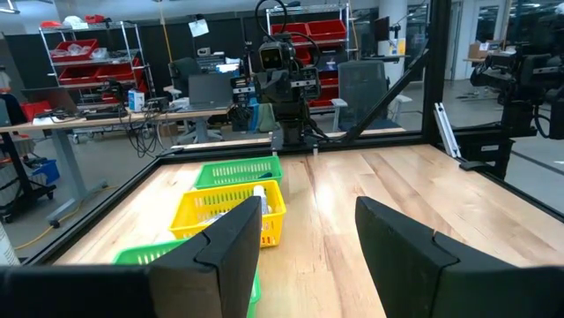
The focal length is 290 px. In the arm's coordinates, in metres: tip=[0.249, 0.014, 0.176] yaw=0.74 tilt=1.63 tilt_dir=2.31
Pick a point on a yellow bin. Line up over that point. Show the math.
Yellow bin: pixel (206, 202)
Spot straight below the gripper: below the picture
Gap right in the picture ≈ -0.148 m
Gap up in the picture ≈ 0.323 m
Picture right, in the arm's axes = (cos(yaw), sin(yaw)) = (cos(0.74), sin(0.74)) = (0.738, 0.674)
Picture up, in the arm's axes = (-sin(yaw), cos(yaw)) = (-0.674, 0.738)
Move = gap right * picture right + gap up * picture up = -0.148 * (0.738, 0.674) + 0.323 * (-0.674, 0.738) = (-0.327, 0.139) m
Target = tip + move = (0.249, 0.014) + (-0.327, 0.139) = (-0.078, 0.153) m
Distance to move = sqrt((-0.327)^2 + 0.139^2) = 0.355 m
Lined up already (within 0.02 m)? 0.355 >= 0.02, so no
